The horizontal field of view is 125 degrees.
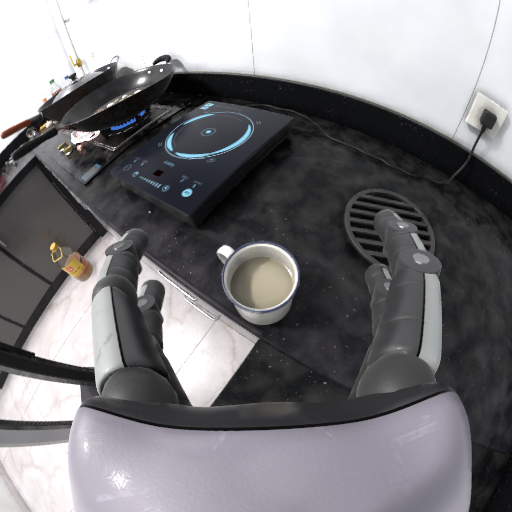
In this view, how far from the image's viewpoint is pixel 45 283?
44.15 inches

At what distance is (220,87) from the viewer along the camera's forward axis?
648mm

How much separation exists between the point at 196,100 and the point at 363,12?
612mm

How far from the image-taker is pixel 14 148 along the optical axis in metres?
0.87

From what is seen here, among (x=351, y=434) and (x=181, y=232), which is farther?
(x=181, y=232)

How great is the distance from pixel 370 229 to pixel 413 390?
392 millimetres

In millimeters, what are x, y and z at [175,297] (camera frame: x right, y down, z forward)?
(-430, 222, 1195)

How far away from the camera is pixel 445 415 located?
22 mm

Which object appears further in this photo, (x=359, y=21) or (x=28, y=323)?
(x=28, y=323)

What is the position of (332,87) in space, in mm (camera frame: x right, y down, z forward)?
(200, -440, 483)

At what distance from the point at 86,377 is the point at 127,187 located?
35.13 inches

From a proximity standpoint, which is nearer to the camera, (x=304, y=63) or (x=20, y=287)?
(x=304, y=63)

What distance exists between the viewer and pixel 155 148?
1.508 ft

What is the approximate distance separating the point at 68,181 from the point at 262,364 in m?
0.74

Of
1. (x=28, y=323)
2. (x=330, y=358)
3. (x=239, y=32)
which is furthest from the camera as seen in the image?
(x=28, y=323)

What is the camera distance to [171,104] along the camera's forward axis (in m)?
0.68

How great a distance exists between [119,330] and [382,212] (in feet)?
0.44

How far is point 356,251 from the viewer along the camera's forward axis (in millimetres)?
357

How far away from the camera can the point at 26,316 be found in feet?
3.36

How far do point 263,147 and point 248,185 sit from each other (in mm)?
89

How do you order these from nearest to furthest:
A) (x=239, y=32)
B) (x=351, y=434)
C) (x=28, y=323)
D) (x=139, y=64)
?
1. (x=351, y=434)
2. (x=239, y=32)
3. (x=139, y=64)
4. (x=28, y=323)

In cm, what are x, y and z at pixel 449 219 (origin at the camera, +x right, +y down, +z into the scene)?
(41.0, -7.7, 37.6)

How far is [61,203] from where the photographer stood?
3.426ft
